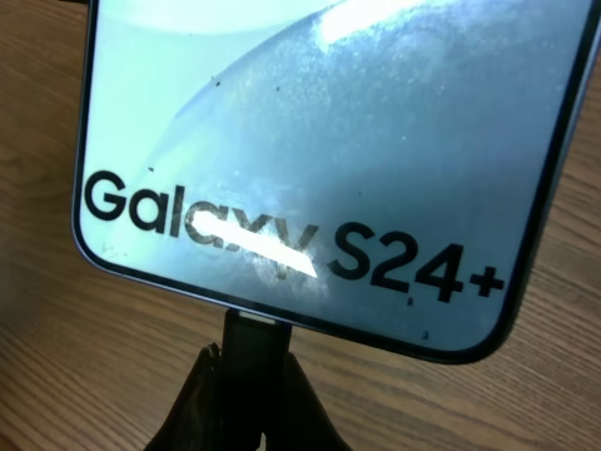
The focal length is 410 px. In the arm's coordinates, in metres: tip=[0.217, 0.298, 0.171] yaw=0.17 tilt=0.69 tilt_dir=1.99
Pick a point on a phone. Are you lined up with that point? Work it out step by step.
Phone: at (324, 138)
Where the gripper would land if lowered straight down: (261, 372)
Error right in the image ≈ 0.018 m
Error up in the image ≈ 0.039 m
Image right, in the arm's axes = (cos(yaw), sin(yaw)) = (cos(0.17), sin(0.17)) = (0.986, 0.169)
Image up, in the arm's axes = (-sin(yaw), cos(yaw)) = (-0.169, 0.986)
Move = error right * image right + error up * image up = 0.018 * (0.986, 0.169) + 0.039 * (-0.169, 0.986) = (0.011, 0.041) m
New position = tip + move = (0.217, 0.298) + (0.011, 0.041) = (0.228, 0.339) m
Length of the move = sqrt(0.011^2 + 0.041^2) = 0.042 m
Lined up (within 0.02 m)? 0.042 >= 0.02, so no
